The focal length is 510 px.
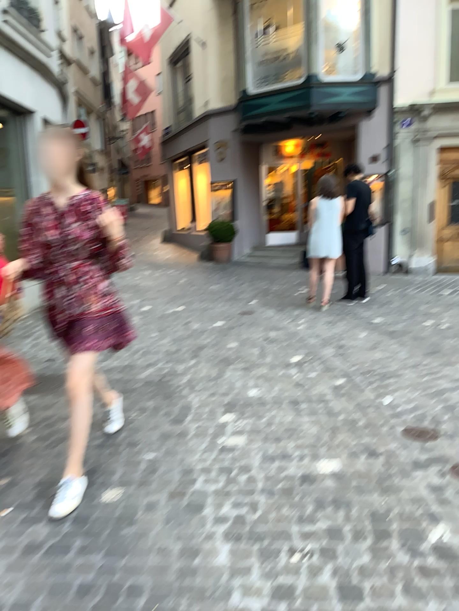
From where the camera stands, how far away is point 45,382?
3.73 metres

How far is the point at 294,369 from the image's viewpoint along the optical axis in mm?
4082

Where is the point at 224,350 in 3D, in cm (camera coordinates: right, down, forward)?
(-3, 47, 460)

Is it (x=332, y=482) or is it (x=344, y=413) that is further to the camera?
(x=344, y=413)

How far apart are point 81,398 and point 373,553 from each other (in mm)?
1589

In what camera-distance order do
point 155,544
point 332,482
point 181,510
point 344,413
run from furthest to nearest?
point 344,413, point 332,482, point 181,510, point 155,544

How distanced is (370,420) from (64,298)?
1.91m

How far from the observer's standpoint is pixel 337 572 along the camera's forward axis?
1.84 meters

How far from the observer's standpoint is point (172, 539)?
6.72 ft

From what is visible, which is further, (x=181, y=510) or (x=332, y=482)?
(x=332, y=482)

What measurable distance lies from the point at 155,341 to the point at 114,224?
250 centimetres

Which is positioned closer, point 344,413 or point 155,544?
point 155,544

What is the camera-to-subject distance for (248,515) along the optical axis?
2193mm

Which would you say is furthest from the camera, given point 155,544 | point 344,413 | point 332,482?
point 344,413

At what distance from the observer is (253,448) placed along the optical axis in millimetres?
2787

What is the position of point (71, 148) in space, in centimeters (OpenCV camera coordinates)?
(-75, -72, 244)

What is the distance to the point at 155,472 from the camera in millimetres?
2562

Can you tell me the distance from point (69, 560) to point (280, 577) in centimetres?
79

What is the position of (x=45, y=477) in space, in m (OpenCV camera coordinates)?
(-0.90, 0.88, 2.52)

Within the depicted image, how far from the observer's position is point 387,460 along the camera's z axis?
102 inches

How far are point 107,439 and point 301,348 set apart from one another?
2214 mm

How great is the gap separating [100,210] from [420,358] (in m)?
2.97

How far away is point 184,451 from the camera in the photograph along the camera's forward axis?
2.78 meters
